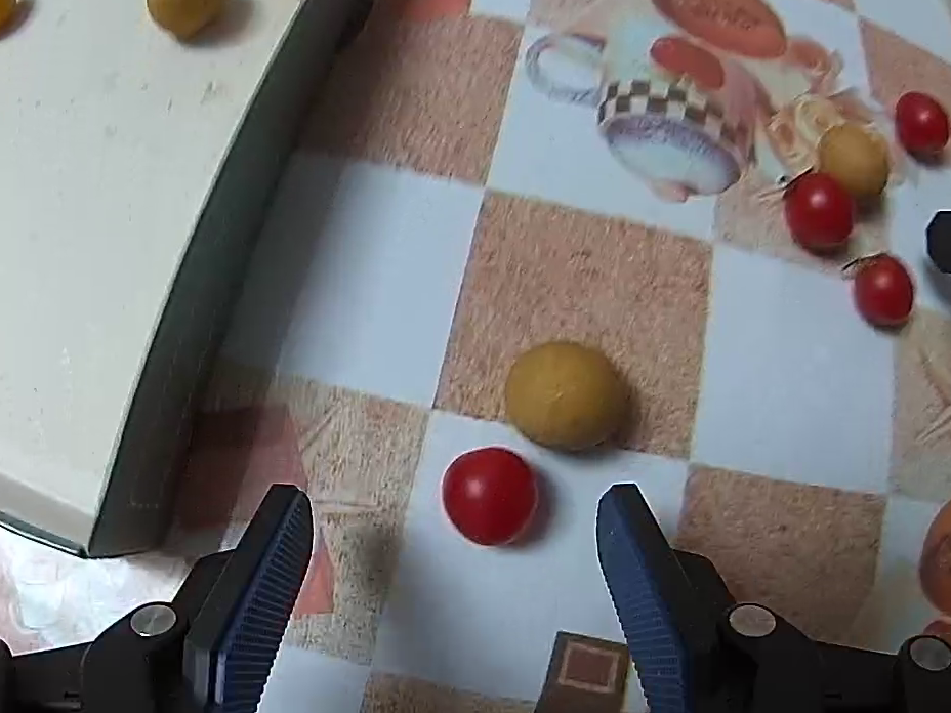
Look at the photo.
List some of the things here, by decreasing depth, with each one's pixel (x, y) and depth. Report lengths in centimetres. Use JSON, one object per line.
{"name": "red cherry tomato", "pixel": [922, 124], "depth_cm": 16.6}
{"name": "brown round fruit", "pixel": [854, 155], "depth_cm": 15.3}
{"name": "red cherry tomato", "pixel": [819, 211], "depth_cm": 15.1}
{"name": "red cherry tomato", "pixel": [883, 288], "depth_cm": 14.8}
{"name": "brown round fruit", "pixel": [564, 395], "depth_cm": 13.3}
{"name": "red cherry tomato", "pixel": [490, 494], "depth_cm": 12.8}

